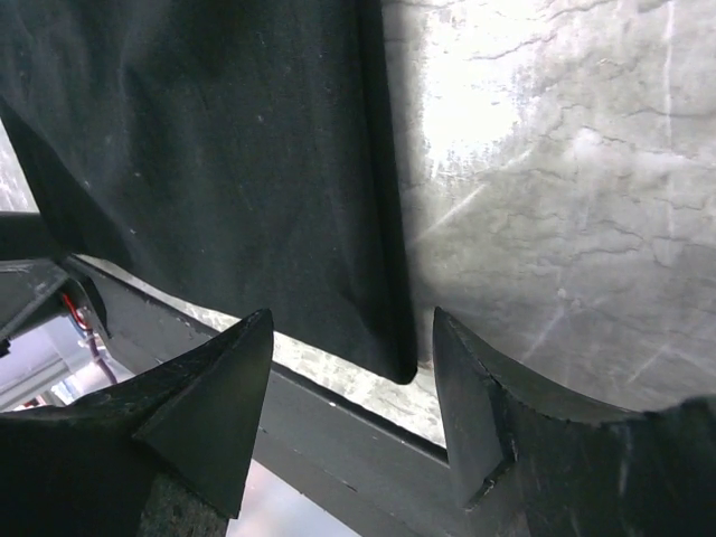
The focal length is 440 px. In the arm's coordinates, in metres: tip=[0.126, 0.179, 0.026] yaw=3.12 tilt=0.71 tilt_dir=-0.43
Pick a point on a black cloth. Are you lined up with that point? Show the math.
Black cloth: pixel (190, 139)
Going straight down, the gripper lands at: (372, 303)
Offset right in the image: about -0.101 m
Offset up in the image: about 0.038 m
Image right, in the arm's axes = (cos(yaw), sin(yaw)) = (cos(3.12), sin(3.12)) = (-1.000, 0.022)
Image up, in the arm's axes = (-sin(yaw), cos(yaw)) = (-0.022, -1.000)
Move = offset right * image right + offset up * image up = -0.101 * (-1.000, 0.022) + 0.038 * (-0.022, -1.000) = (0.100, -0.040) m
New position = tip + move = (0.126, 0.179) + (0.100, -0.040) = (0.226, 0.139) m
Distance to move = sqrt(0.100^2 + (-0.040)^2) = 0.108 m
Lined up (within 0.02 m)? 0.108 >= 0.02, so no
